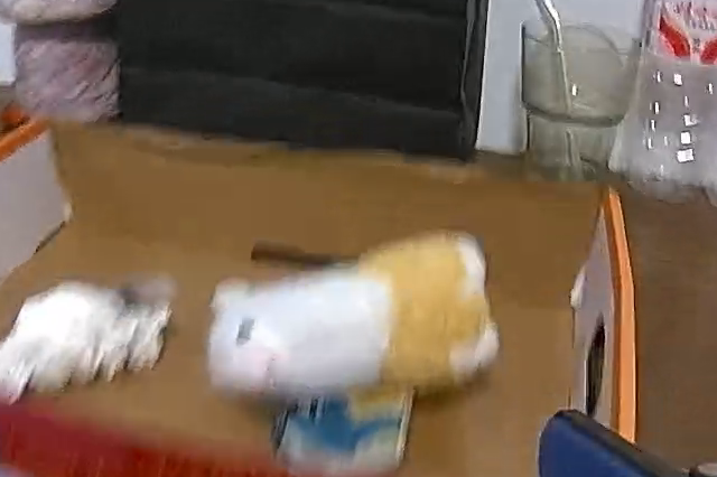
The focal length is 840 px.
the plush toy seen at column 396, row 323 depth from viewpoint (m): 0.337
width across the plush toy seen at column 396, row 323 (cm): 5.6
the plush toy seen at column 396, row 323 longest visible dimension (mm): 118
